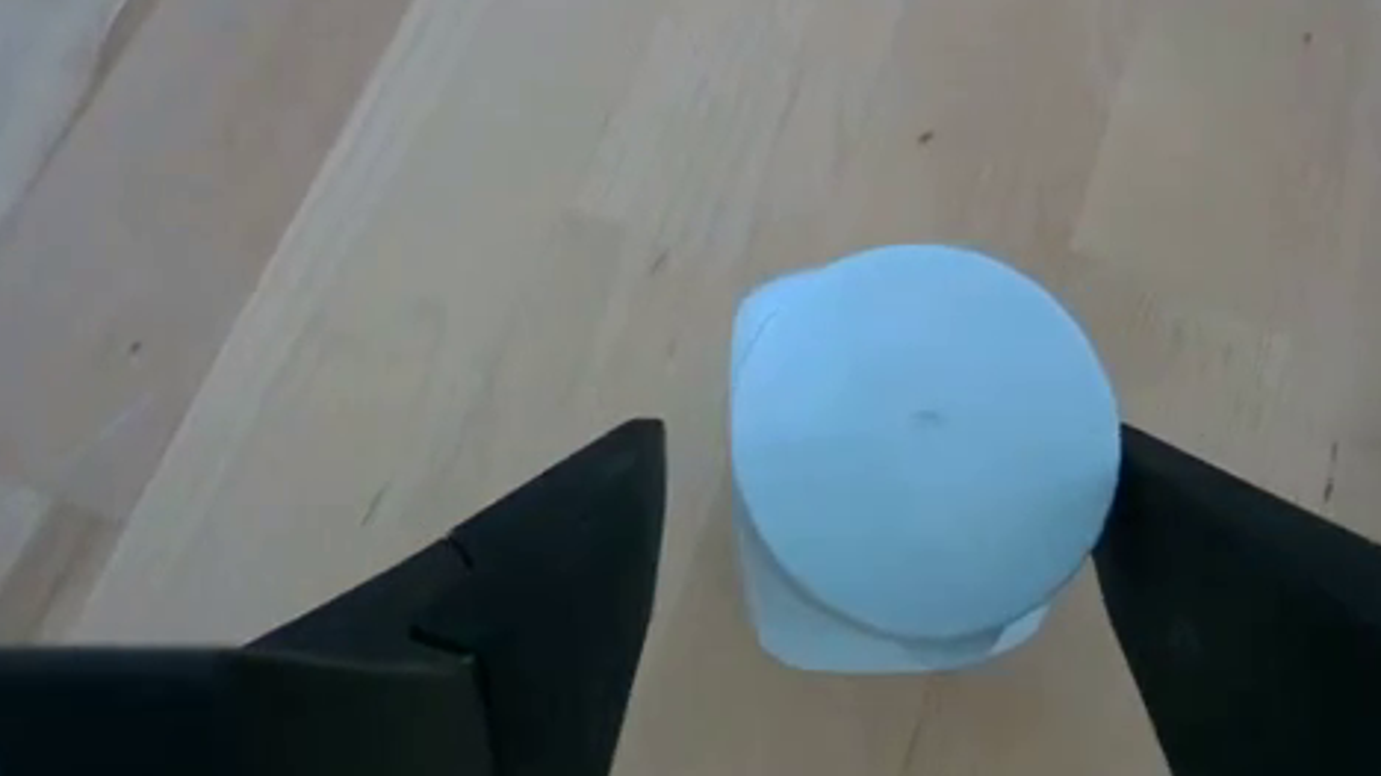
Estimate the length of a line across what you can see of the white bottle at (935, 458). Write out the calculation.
True span ≈ 3.7 cm
Edge pixels: (733, 458), (1116, 458)
Apparent span = 1116 − 733 = 383 px
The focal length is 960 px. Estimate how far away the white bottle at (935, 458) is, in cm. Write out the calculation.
Distance = focal length × true span / apparent span = 960 × 3.7 / 383 = 9.3 cm
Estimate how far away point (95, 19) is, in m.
0.188
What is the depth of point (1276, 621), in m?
0.070
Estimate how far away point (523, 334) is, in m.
0.178
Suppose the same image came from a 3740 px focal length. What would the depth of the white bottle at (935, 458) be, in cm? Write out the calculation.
Distance = focal length × true span / apparent span = 3740 × 3.7 / 383 = 36.1 cm
